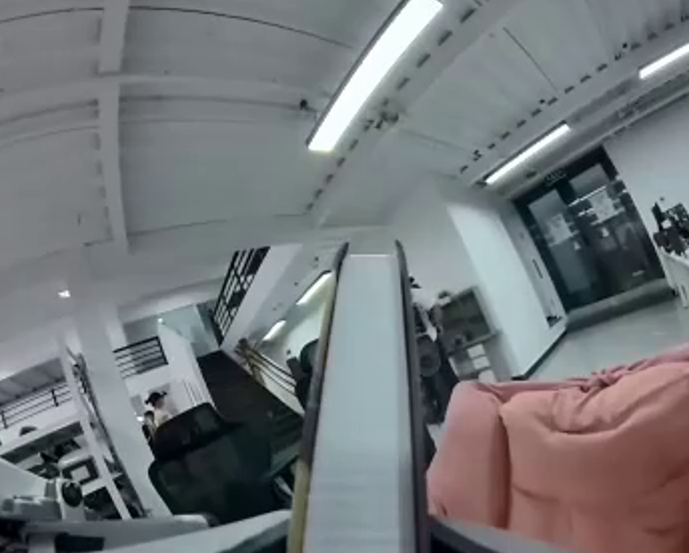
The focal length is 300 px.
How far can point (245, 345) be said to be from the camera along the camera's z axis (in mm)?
6307

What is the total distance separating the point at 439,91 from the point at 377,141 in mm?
744

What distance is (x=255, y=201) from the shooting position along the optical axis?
313.8 cm

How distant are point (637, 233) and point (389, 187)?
398.2 cm

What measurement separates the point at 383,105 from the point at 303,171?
961mm

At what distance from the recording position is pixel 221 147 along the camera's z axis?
7.647 ft

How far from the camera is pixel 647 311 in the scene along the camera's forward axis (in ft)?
11.032

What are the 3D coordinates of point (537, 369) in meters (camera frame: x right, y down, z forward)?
(2.575, 1.110, 3.408)

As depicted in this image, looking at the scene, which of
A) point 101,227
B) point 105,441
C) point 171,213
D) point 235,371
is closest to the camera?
point 105,441

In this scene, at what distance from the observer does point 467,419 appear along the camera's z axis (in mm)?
544

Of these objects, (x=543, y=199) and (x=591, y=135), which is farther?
(x=543, y=199)

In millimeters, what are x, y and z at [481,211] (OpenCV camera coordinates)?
(1968, -1026, 4297)

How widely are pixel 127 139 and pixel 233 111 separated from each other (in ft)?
2.375

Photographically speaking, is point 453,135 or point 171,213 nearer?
point 171,213

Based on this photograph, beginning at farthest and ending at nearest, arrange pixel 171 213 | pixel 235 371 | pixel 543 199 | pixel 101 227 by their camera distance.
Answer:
1. pixel 235 371
2. pixel 543 199
3. pixel 171 213
4. pixel 101 227

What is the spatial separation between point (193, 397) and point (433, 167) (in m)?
4.599

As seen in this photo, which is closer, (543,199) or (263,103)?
(263,103)

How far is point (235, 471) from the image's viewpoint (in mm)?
1100

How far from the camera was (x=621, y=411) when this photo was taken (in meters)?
0.300

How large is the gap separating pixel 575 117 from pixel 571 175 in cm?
128.1

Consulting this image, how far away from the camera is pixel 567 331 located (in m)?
4.308

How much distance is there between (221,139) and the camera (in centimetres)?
225.6

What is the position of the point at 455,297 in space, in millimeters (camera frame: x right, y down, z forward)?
(1364, 218, 3602)
